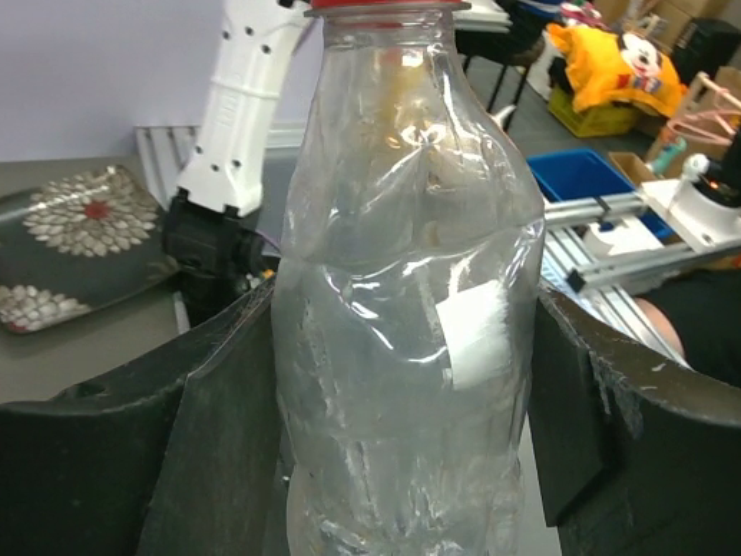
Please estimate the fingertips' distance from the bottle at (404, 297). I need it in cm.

4.8cm

